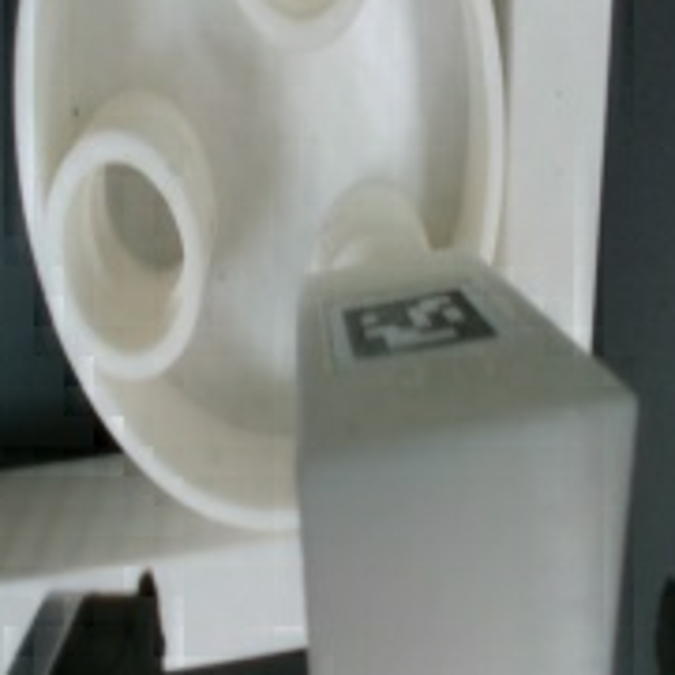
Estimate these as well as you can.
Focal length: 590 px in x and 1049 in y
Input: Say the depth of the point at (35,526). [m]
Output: Approximately 0.161 m
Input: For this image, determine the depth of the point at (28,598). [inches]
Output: Approximately 5.9 in
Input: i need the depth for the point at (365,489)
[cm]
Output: Approximately 6.1 cm
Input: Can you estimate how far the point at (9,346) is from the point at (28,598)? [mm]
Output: Approximately 41 mm
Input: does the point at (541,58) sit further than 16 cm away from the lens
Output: Nope
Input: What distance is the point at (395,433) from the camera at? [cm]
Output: Approximately 6.3 cm
